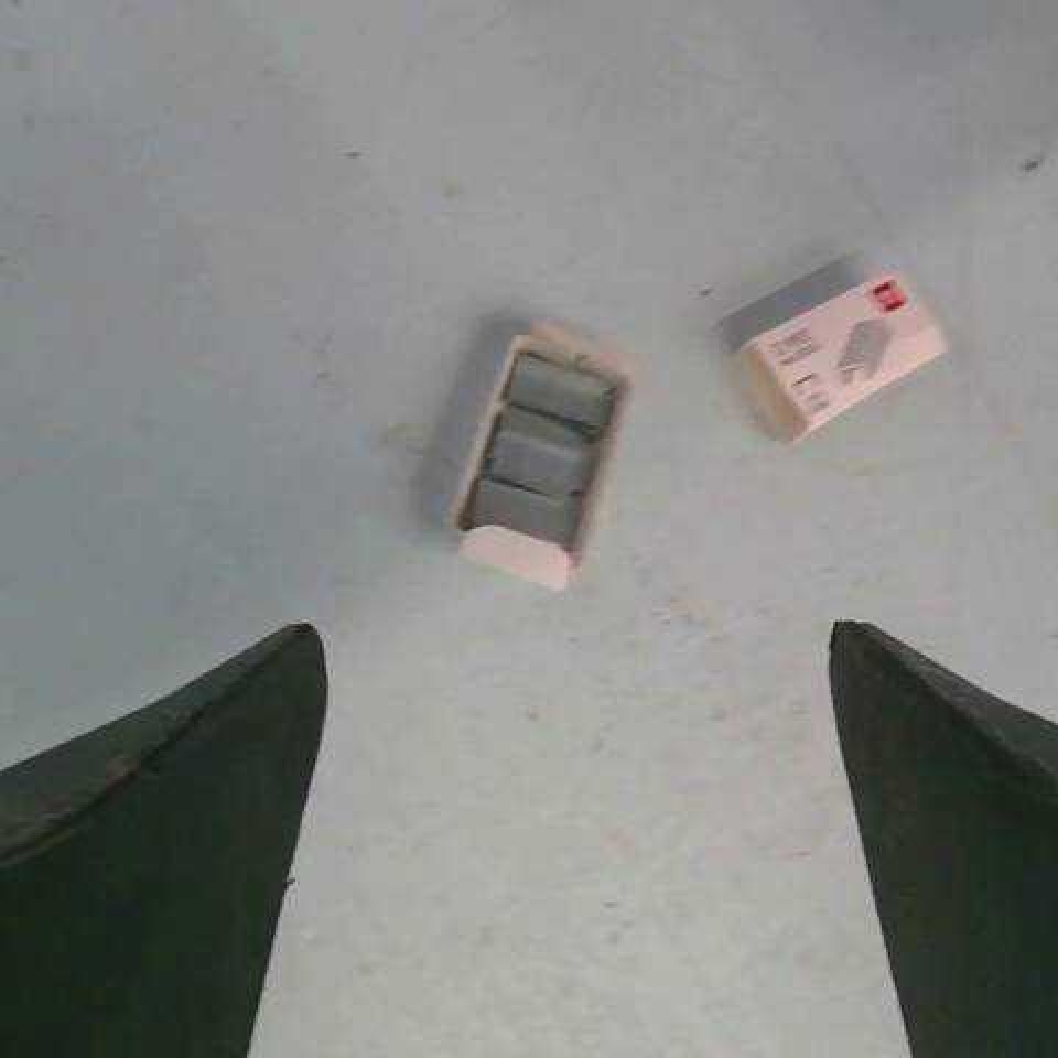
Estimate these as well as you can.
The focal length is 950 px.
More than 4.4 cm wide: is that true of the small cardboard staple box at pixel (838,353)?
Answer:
no
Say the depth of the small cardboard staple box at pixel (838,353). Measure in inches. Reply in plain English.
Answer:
Along the camera's viewing axis, the small cardboard staple box at pixel (838,353) is 10 in out.
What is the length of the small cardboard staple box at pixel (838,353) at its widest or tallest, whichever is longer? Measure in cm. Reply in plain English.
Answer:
The longest visible dimension of the small cardboard staple box at pixel (838,353) is 6 cm.
